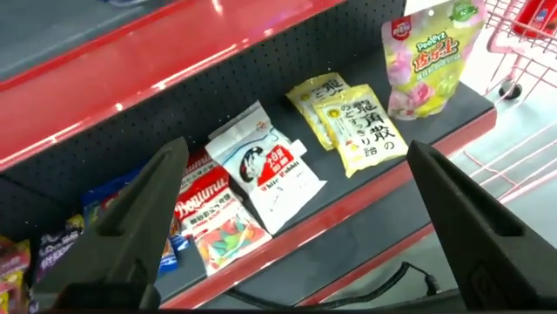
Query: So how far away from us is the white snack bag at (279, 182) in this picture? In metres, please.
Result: Approximately 0.525 m
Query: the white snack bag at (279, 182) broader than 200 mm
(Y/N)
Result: N
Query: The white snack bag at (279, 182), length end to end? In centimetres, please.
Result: Approximately 21.1 cm
